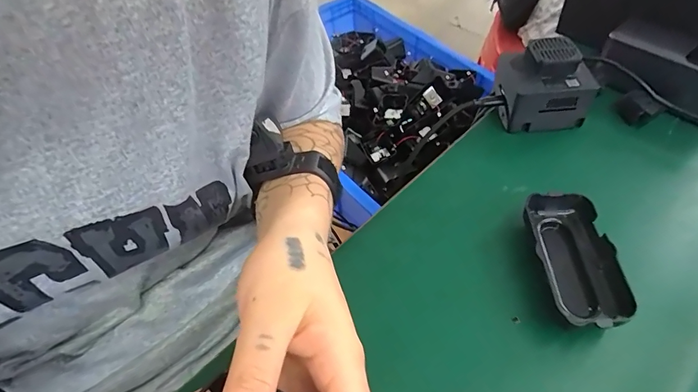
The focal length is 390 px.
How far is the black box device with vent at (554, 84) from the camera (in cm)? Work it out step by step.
Endpoints: (493, 88), (600, 88)
Physical size ≈ 10.4 cm
Size in pixels = 600 - 493 = 107 px
Distance from the camera = focal length × physical size / size in pixels = 390 × 10.4 / 107 = 37.9 cm
